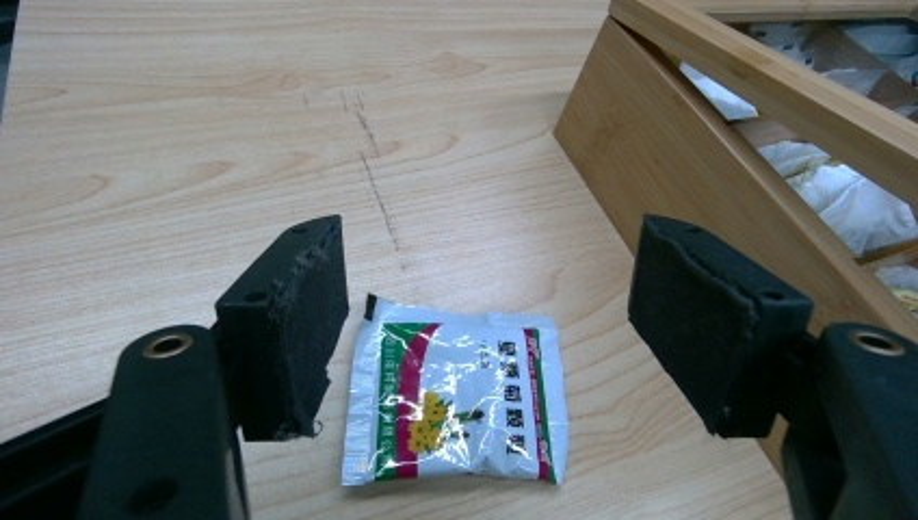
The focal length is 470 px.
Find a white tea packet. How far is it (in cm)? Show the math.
Position in the image: (455, 395)
Endpoints: (348, 390), (566, 412)
Size in the image = √((566 - 348)² + (412 - 390)²) = 219 px
True size ≈ 8.2 cm
Depth = focal length × true size / size in the image = 470 × 8.2 / 219 = 17.6 cm
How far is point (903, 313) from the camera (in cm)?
14.5
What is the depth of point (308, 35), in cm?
29.0
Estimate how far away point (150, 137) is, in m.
0.221
